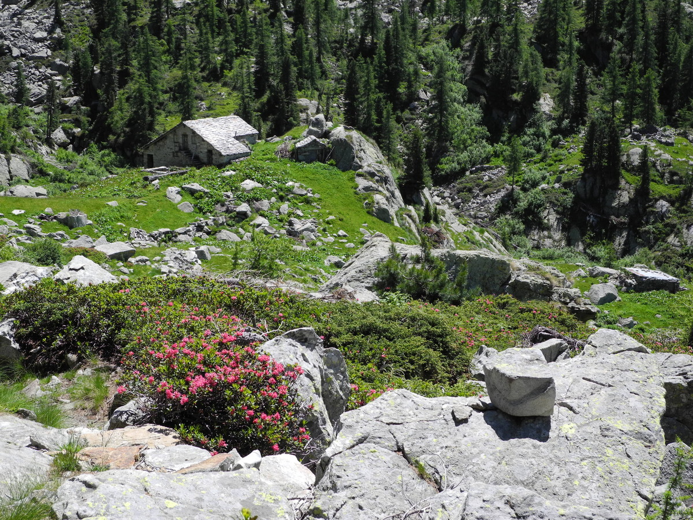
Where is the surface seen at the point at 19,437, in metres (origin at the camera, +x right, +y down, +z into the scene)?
(-3.89, 2.12, 5.76)

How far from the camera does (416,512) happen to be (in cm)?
428

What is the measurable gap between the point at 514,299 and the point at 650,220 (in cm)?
6229

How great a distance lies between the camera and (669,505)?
3400 millimetres

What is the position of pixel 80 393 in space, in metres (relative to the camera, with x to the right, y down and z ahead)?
(-4.78, 2.41, 8.70)

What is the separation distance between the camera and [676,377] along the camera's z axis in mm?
6609

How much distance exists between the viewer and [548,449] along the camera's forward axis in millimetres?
5430

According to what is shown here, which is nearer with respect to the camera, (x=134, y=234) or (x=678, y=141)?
(x=134, y=234)

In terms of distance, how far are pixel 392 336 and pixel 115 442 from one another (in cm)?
760

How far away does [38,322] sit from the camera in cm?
1008

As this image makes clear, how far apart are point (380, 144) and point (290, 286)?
61.5m

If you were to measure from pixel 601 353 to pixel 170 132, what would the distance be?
43185 millimetres

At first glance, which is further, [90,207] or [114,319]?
[90,207]

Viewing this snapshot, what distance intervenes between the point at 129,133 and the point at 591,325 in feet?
240

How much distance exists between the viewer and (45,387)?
9.03 meters

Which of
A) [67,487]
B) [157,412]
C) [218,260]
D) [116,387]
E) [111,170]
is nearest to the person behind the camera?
[67,487]

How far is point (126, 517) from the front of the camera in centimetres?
375

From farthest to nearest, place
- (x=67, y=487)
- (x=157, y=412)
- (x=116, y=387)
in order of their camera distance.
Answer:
1. (x=116, y=387)
2. (x=157, y=412)
3. (x=67, y=487)

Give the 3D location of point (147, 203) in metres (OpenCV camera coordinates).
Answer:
(-12.68, -3.59, 30.80)

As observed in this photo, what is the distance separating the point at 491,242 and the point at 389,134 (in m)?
29.9

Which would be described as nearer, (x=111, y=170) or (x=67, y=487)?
(x=67, y=487)

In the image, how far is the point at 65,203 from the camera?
94.3ft

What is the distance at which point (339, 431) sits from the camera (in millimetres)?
5711
